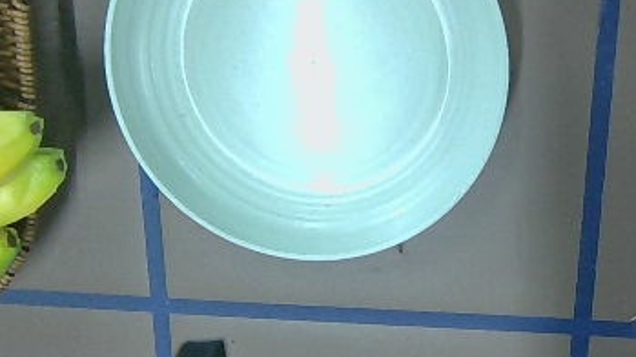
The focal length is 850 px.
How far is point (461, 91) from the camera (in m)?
0.421
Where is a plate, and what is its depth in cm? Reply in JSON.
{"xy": [308, 55], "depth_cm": 43.0}
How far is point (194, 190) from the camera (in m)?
0.440
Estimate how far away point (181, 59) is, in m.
0.433
